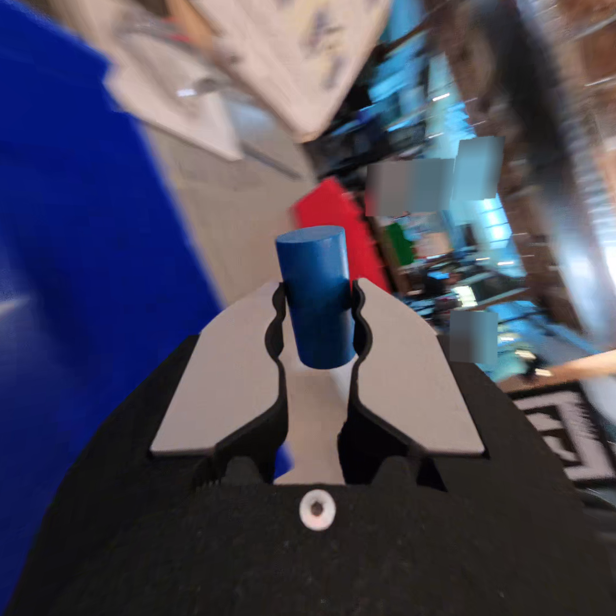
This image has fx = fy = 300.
The direct distance between the blue bin @ 54,257 and the blue cylinder block @ 314,295 works out to 20.2 cm.
By my estimate, the blue bin @ 54,257 is 21.2 cm from the camera.
From the viewpoint of this photo, pixel 138,341 is 20.6 cm away.
Along the camera's viewing axis, the red bin @ 331,215 is 61.0 cm out.
The depth at the blue cylinder block @ 314,295 is 12.0 cm.
Taking depth into account, pixel 457,85 and the red bin @ 331,215 are 529.6 cm apart.
distance from pixel 138,341 to pixel 421,429 is roughly 19.9 cm
